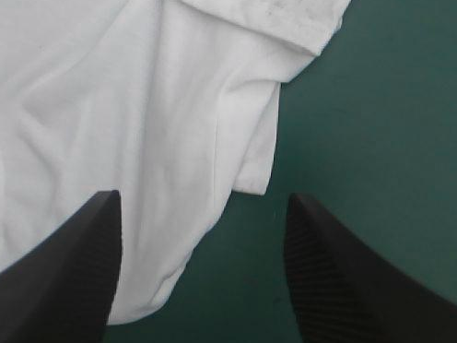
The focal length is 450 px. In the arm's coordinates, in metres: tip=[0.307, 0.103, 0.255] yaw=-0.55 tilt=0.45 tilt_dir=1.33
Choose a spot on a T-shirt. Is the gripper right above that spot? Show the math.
T-shirt: pixel (95, 48)
Spot straight below the gripper: (237, 174)
Offset right in the image ≈ -0.097 m
Offset up in the image ≈ 0.082 m
Image right, in the arm's axes = (cos(yaw), sin(yaw)) = (cos(-0.55), sin(-0.55)) = (0.853, -0.523)
Image up, in the arm's axes = (-sin(yaw), cos(yaw)) = (0.523, 0.853)
Move = offset right × image right + offset up × image up = -0.097 × (0.853, -0.523) + 0.082 × (0.523, 0.853) = (-0.040, 0.121) m
Target = tip + move = (0.307, 0.103) + (-0.040, 0.121) = (0.267, 0.224) m
Length of the move = √((-0.040)² + 0.121²) = 0.127 m
Lined up (within 0.02 m)? 0.127 ≥ 0.02, so no
